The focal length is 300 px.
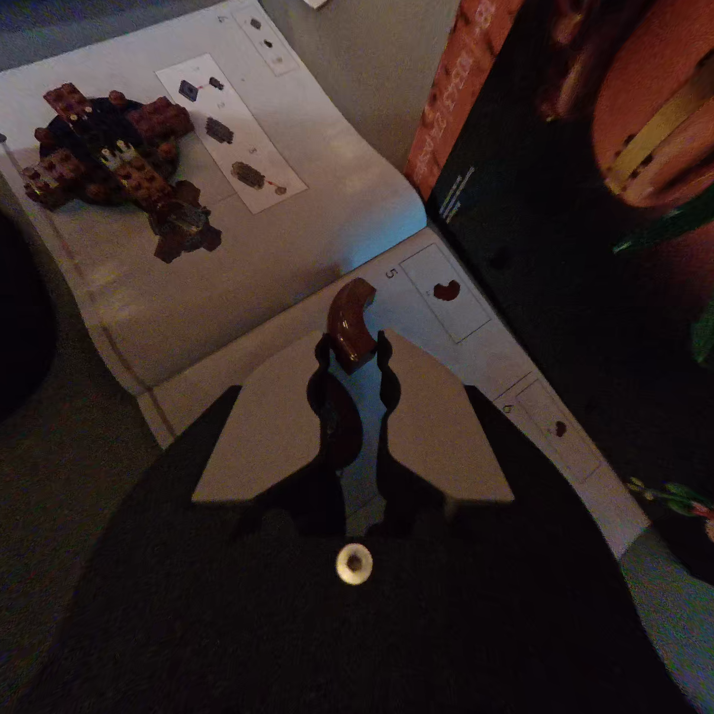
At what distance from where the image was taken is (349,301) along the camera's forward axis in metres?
0.138

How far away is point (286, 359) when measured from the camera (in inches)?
4.15

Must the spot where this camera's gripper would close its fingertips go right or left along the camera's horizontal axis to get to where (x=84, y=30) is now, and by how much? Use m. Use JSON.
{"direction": "left", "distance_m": 0.158}

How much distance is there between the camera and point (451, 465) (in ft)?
0.228

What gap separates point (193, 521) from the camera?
59 millimetres

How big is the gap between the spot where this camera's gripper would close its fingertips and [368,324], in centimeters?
1.8

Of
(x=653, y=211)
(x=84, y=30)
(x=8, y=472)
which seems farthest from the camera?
(x=84, y=30)

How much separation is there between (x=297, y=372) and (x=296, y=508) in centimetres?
4.2

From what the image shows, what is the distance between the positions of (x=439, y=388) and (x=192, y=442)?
70 millimetres

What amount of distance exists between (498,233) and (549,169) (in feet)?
0.114

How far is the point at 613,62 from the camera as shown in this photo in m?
0.080

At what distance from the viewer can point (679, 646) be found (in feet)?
0.472

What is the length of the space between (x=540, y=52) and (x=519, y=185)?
3.8cm

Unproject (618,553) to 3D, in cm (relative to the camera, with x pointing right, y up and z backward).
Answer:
(13.1, -9.8, -15.0)

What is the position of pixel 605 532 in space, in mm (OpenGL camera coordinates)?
(126, -89, -151)

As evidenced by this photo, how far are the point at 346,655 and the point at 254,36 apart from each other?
29.1cm

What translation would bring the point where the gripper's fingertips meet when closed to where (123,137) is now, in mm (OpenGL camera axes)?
(-118, 102, -9)

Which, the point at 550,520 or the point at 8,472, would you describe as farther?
the point at 8,472

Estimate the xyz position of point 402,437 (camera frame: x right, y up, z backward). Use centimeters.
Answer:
(1.2, -2.1, -7.6)

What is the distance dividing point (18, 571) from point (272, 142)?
0.235m

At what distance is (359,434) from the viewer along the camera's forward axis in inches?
5.78

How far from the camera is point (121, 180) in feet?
0.488

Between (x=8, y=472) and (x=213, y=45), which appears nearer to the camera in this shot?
(x=8, y=472)

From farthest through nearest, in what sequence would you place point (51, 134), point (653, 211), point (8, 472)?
point (51, 134)
point (8, 472)
point (653, 211)

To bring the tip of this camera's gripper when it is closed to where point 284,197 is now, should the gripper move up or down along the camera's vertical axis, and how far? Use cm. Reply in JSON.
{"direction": "up", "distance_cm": 7.9}

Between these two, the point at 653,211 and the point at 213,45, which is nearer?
the point at 653,211

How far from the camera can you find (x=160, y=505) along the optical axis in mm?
61
